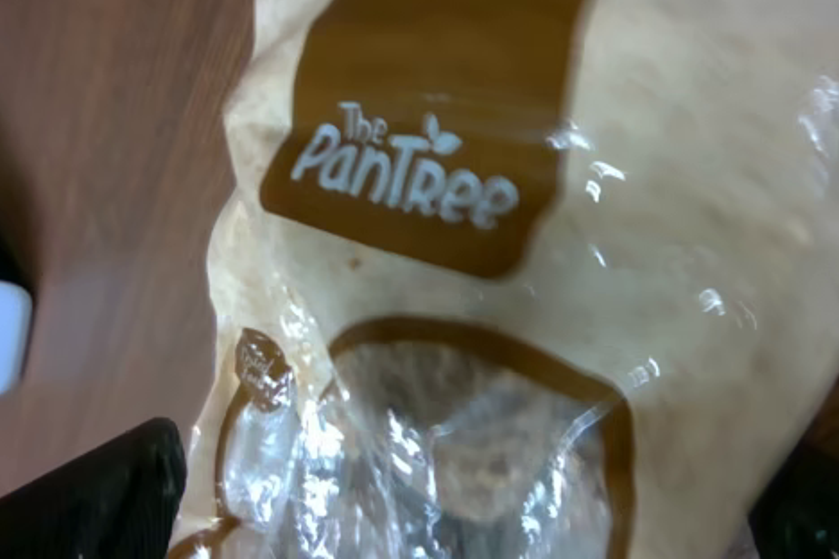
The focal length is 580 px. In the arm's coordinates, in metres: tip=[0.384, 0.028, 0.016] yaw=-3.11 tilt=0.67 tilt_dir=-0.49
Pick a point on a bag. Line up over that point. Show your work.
Bag: pixel (583, 119)
Where the gripper would land: (483, 434)
Error right in the picture ≈ 0.014 m
Error up in the picture ≈ 0.054 m
Picture right, in the arm's axes = (cos(yaw), sin(yaw)) = (cos(-3.11), sin(-3.11)) = (-1.000, -0.032)
Picture up, in the arm's axes = (-sin(yaw), cos(yaw)) = (0.032, -1.000)
Move = error right × picture right + error up × picture up = 0.014 × (-1.000, -0.032) + 0.054 × (0.032, -1.000) = (-0.012, -0.054) m
New position = tip + move = (0.384, 0.028) + (-0.012, -0.054) = (0.372, -0.026) m
Distance to move = √((-0.012)² + (-0.054)²) = 0.055 m
Lined up to begin with (within 0.02 m)? 0.055 ≥ 0.02, so no
